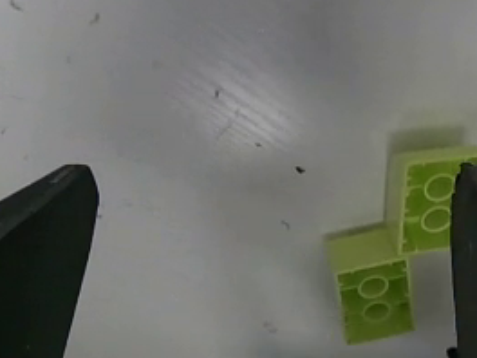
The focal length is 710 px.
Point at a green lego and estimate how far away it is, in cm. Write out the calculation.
Position in the image: (374, 288)
Opposite edges: (339, 290), (409, 276)
Apparent size = sqrt((409 - 339)^2 + (290 - 276)^2) = 71 px
True size: about 3.1 cm
Distance = focal length * true size / apparent size = 710 * 3.1 / 71 = 31.0 cm
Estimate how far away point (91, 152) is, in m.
0.268
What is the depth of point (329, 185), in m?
0.292
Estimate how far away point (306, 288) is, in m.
0.323
